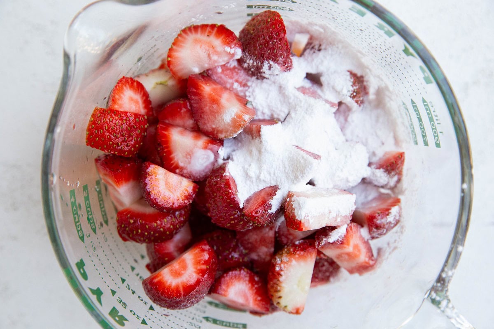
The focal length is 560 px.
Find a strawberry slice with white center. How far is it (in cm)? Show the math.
Pixel: (183, 279)
Edges: (153, 301), (215, 255)
Span in pixels = √((215 − 153)² + (301 − 255)²) = 77 px
Real span ≈ 3.0 cm
Depth = focal length × real span / span in pixels = 560 × 3.0 / 77 = 21.8 cm
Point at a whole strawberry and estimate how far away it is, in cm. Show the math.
Pixel: (265, 45)
Edges: (264, 11), (266, 75)
Span in pixels = √((266 − 264)² + (75 − 11)²) = 64 px
Real span ≈ 2.5 cm
Depth = focal length × real span / span in pixels = 560 × 2.5 / 64 = 21.9 cm
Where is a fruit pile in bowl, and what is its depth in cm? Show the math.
Pixel: (249, 168)
Edges: (93, 111), (397, 222)
Span in pixels = √((397 − 93)² + (222 − 111)²) = 324 px
Real span ≈ 12.9 cm
Depth = focal length × real span / span in pixels = 560 × 12.9 / 324 = 22.3 cm
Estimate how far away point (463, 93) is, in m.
0.27
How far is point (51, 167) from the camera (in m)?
0.21
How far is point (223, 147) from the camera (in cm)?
22.9
